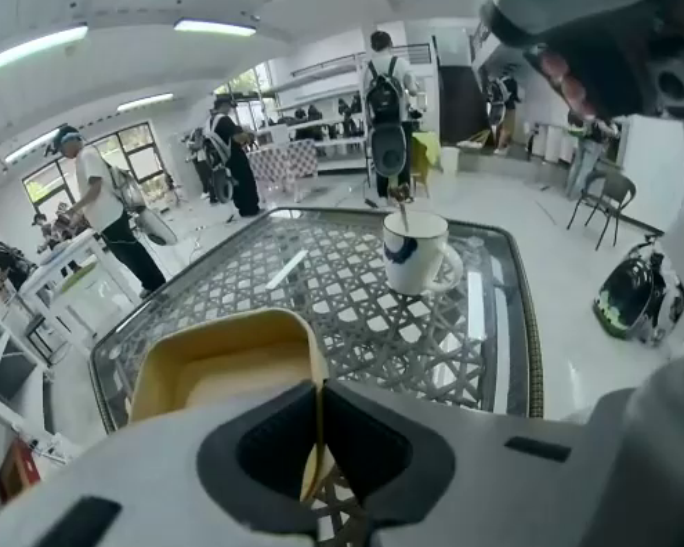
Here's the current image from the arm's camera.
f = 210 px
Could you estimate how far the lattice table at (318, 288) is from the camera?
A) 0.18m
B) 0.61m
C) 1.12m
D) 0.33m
D
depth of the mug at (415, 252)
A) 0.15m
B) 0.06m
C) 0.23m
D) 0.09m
C
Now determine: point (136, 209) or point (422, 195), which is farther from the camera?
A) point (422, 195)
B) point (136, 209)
A
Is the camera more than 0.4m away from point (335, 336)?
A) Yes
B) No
B
